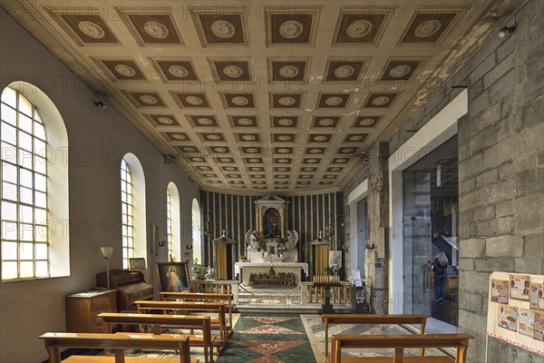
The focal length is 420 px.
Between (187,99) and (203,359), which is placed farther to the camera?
(187,99)

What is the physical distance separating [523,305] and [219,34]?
14.8 feet

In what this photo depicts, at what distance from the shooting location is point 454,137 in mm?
7148

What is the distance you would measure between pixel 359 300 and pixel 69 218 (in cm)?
738

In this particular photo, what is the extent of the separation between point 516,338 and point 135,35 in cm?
545

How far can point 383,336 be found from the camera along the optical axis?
3.76 metres

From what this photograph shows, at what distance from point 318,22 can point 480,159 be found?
2715 mm

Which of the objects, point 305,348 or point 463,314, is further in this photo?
point 305,348

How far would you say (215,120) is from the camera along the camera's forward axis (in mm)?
9047

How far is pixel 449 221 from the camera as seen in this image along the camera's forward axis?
779 cm

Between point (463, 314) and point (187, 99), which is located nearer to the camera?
point (463, 314)

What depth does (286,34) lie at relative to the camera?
212 inches

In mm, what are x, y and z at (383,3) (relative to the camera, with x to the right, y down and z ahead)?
(1233, -1978, 4699)

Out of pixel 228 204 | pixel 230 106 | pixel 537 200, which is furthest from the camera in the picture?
pixel 228 204

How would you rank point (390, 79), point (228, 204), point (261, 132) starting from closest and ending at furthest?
point (390, 79), point (261, 132), point (228, 204)

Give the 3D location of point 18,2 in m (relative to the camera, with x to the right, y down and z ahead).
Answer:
(-2.82, -2.00, 4.71)

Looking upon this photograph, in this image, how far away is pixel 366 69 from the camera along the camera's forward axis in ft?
21.1

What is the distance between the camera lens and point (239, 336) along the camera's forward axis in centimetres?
820

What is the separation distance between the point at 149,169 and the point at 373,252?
609cm

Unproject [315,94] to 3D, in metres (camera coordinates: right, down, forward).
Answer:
(0.76, -1.53, 7.50)

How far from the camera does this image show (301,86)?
7.12 meters

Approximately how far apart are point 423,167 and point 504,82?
13.1 ft

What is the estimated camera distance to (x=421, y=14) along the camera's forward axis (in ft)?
16.2
